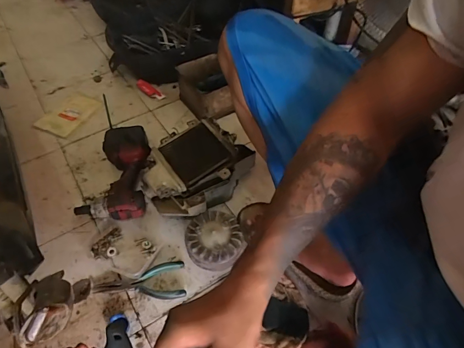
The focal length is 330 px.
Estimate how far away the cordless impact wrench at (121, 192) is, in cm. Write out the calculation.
Edge pixels: (118, 127), (118, 220)
Physical size across the view ≈ 24.6 cm
Apparent size = 220 - 127 = 93 px
Distance = focal length * physical size / apparent size = 330 * 24.6 / 93 = 87.3 cm
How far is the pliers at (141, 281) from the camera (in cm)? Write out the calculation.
Edge pixels: (92, 291), (184, 262)
Physical size across the view ≈ 19.9 cm
Apparent size = sqrt((184 - 92)^2 + (291 - 262)^2) = 96 px
Distance = focal length * physical size / apparent size = 330 * 19.9 / 96 = 68.4 cm
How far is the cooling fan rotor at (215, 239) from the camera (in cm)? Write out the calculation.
Edge pixels: (220, 206), (220, 272)
Physical size across the view ≈ 14.7 cm
Apparent size = 272 - 206 = 66 px
Distance = focal length * physical size / apparent size = 330 * 14.7 / 66 = 73.5 cm
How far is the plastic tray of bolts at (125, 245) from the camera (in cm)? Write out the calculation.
Edge pixels: (106, 227), (143, 272)
Physical size across the view ≈ 13.0 cm
Apparent size = sqrt((143 - 106)^2 + (272 - 227)^2) = 58 px
Distance = focal length * physical size / apparent size = 330 * 13.0 / 58 = 74.0 cm
